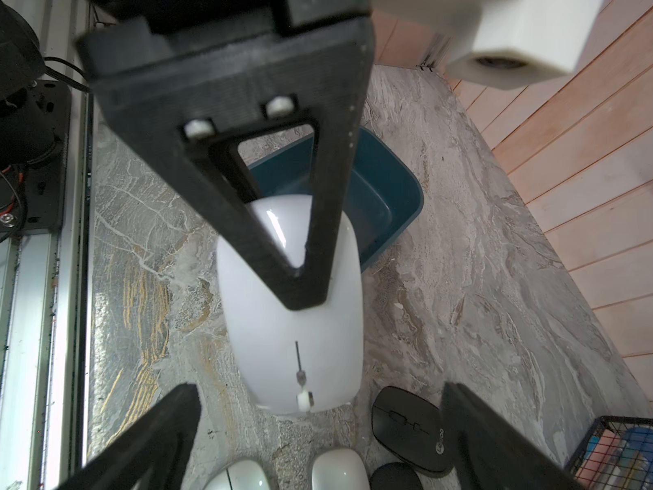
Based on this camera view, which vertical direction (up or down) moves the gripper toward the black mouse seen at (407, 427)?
down
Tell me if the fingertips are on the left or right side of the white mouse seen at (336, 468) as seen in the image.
left
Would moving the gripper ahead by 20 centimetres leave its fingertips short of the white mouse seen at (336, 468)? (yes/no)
no
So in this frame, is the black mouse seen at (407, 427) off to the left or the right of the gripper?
right
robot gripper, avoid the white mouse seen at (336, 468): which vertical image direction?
up
